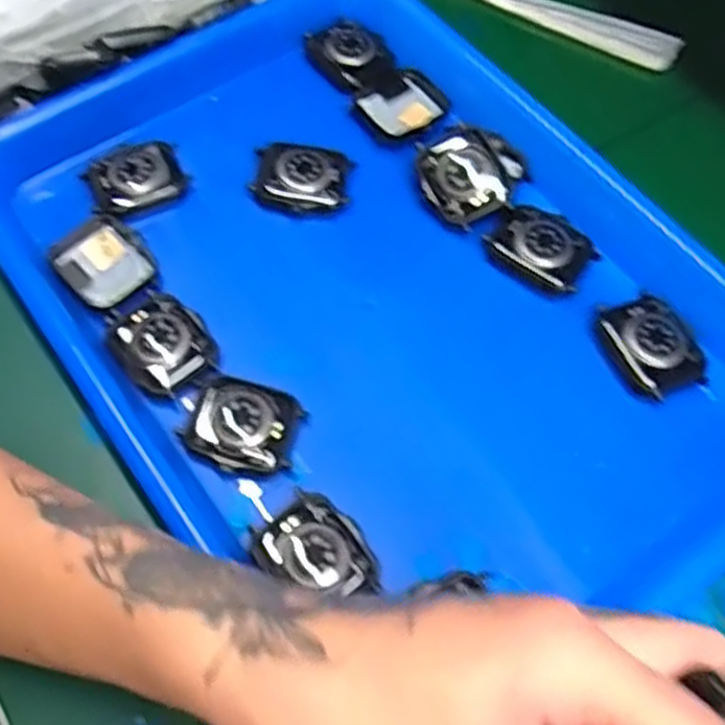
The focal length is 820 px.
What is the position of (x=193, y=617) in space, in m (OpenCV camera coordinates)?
(-0.044, 0.066, 0.212)

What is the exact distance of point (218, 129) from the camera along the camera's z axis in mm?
402

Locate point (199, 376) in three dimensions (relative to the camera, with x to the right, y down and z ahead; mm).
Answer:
(-69, 6, 340)

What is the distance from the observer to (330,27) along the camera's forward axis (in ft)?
1.41

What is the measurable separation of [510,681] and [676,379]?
204 mm

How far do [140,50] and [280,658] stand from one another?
1.005 feet

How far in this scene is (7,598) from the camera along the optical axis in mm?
230

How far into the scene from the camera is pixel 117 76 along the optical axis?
0.38 meters

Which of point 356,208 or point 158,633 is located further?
point 356,208

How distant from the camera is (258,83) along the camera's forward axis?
0.42m

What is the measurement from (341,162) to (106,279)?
4.88 inches

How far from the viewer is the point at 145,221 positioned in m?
0.38

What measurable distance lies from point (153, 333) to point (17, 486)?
10.7 centimetres

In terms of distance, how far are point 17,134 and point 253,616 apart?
26.9 cm

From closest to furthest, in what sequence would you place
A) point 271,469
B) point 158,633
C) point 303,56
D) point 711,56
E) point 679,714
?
point 679,714 → point 158,633 → point 271,469 → point 303,56 → point 711,56

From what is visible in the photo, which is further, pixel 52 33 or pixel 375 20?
pixel 375 20

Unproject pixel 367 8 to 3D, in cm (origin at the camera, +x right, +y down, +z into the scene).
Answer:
(0.2, -19.0, 43.2)

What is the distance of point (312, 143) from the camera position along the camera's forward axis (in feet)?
1.28

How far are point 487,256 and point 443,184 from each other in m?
0.04

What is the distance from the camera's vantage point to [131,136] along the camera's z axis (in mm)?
396

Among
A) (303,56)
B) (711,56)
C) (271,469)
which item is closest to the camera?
(271,469)

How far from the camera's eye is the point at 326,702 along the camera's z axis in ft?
0.64

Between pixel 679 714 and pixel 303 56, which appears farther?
pixel 303 56
